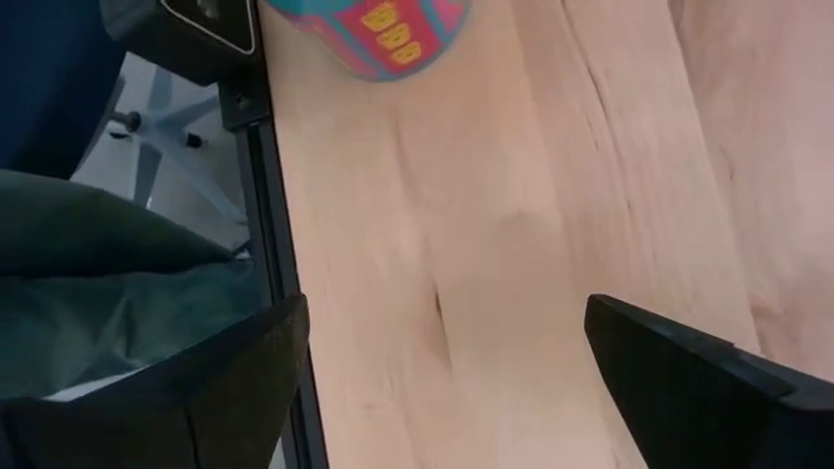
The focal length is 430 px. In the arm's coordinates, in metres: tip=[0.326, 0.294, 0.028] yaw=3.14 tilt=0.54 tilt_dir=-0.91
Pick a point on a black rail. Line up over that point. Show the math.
Black rail: at (267, 235)
Spot straight below the gripper: (486, 298)
Offset right in the picture ≈ -0.092 m
Offset up in the picture ≈ 0.024 m
Picture right, in the arm's axes = (cos(yaw), sin(yaw)) = (cos(3.14), sin(3.14)) = (-1.000, 0.002)
Picture up, in the arm's axes = (-sin(yaw), cos(yaw)) = (-0.002, -1.000)
Move = offset right · picture right + offset up · picture up = -0.092 · (-1.000, 0.002) + 0.024 · (-0.002, -1.000) = (0.092, -0.024) m
New position = tip + move = (0.326, 0.294) + (0.092, -0.024) = (0.418, 0.270) m
Length of the move = √(0.092² + (-0.024)²) = 0.095 m
Already lined up (within 0.02 m)? 0.095 ≥ 0.02, so no
